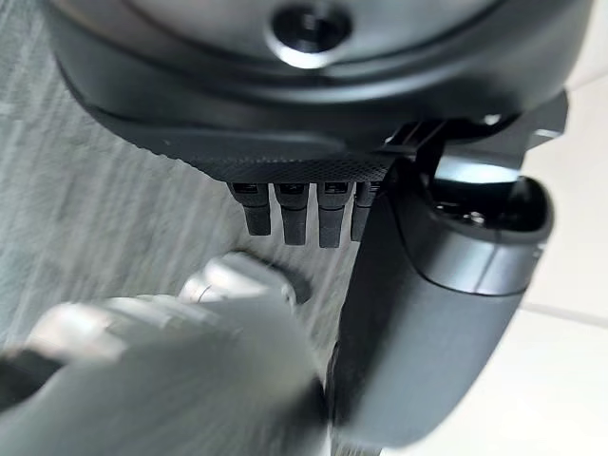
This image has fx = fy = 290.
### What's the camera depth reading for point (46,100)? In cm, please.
about 50.9 cm

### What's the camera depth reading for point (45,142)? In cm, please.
about 51.2 cm

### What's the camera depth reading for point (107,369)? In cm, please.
about 7.1 cm

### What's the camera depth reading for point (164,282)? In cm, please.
about 56.1 cm

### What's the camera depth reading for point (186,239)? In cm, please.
about 56.4 cm

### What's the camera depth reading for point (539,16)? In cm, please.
about 3.9 cm

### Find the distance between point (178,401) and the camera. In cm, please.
about 7.3 cm

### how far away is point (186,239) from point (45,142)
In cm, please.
about 29.6 cm

